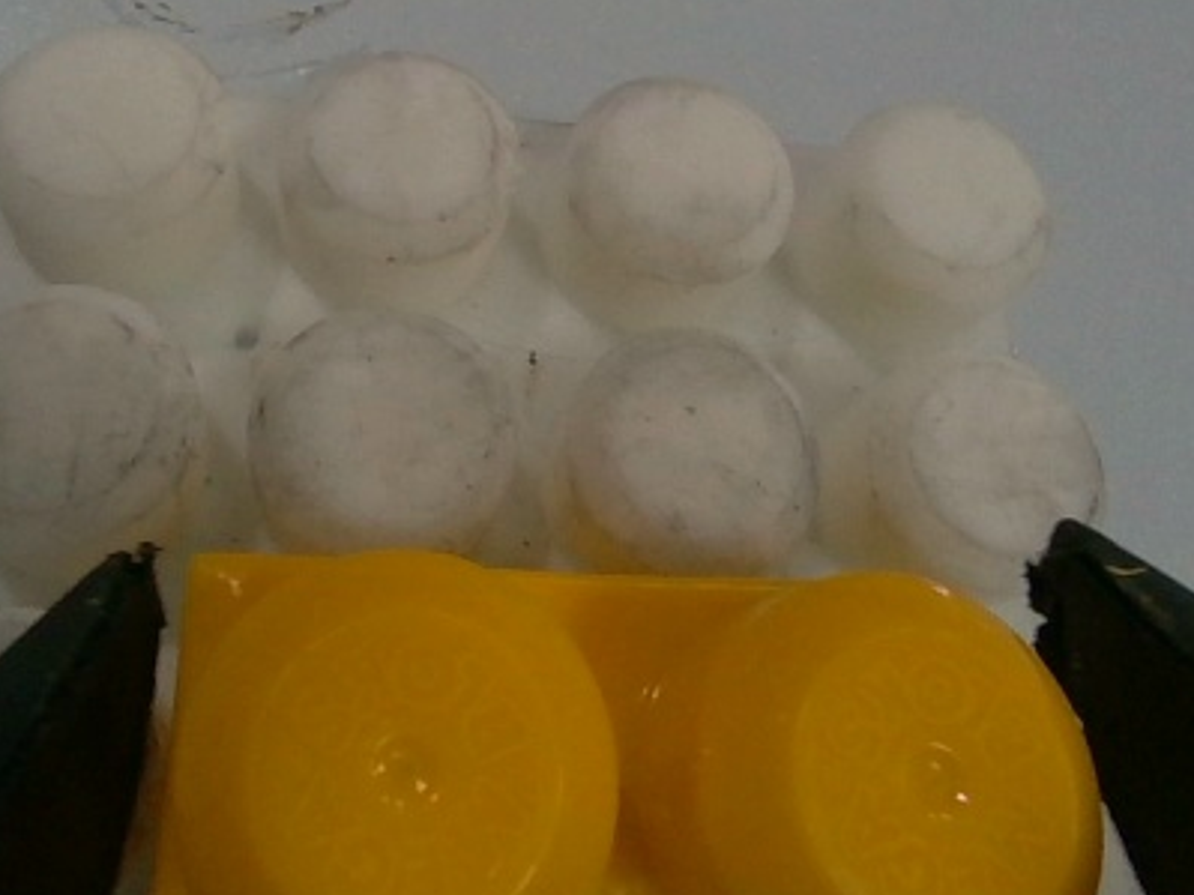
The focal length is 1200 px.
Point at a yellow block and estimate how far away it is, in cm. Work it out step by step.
Position in the image: (447, 773)
Edge pixels: (169, 769), (1090, 769)
Size in the image = 1090 − 169 = 921 px
Real size ≈ 5.5 cm
Depth = focal length × real size / size in the image = 1200 × 5.5 / 921 = 7.2 cm
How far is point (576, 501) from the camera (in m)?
0.11
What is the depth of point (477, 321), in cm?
12.9
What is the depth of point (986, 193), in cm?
13.0
